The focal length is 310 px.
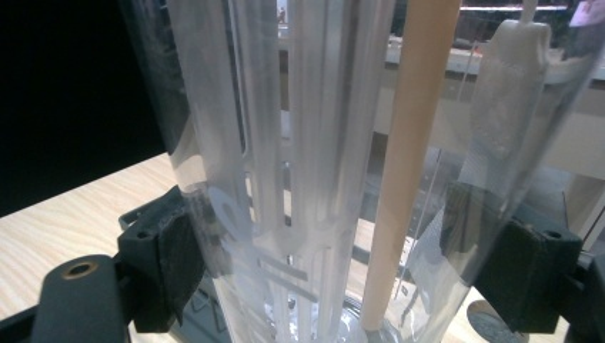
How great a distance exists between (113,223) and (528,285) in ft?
1.45

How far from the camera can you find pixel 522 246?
0.07 metres

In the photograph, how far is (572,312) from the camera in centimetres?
6.3

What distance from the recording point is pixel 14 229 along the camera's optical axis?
0.38m

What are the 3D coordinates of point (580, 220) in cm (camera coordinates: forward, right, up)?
(130.7, 118.0, -21.0)

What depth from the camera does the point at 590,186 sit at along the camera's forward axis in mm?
1310

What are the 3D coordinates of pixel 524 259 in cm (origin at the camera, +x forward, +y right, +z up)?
(6.7, 4.9, -1.9)

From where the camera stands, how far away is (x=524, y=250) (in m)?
0.07

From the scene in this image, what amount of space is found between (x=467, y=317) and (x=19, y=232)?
20.18 inches

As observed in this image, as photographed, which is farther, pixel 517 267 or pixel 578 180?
pixel 578 180

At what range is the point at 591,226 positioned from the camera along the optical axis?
4.028ft

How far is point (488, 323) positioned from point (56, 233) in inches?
19.16

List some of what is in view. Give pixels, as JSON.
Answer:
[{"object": "beige stick", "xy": [410, 159]}, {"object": "tumbler", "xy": [321, 177]}]

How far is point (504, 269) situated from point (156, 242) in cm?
7.9

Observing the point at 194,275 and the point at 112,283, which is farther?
the point at 194,275

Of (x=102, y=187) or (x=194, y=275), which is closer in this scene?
(x=194, y=275)

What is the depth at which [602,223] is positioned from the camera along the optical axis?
120.0 cm

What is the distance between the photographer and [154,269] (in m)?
0.07
